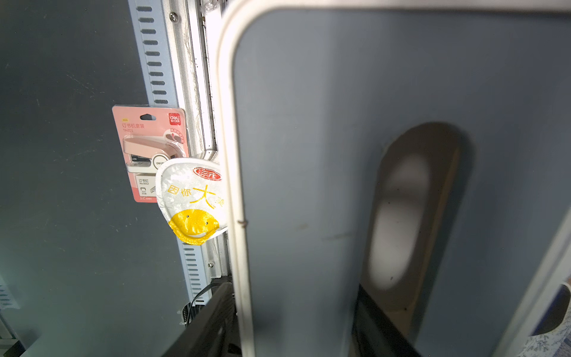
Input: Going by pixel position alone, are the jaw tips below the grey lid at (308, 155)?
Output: Yes.
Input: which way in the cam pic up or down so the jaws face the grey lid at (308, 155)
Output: Up.
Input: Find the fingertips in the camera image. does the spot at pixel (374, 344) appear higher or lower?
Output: Lower.
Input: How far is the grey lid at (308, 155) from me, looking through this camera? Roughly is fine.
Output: Roughly 6 centimetres.
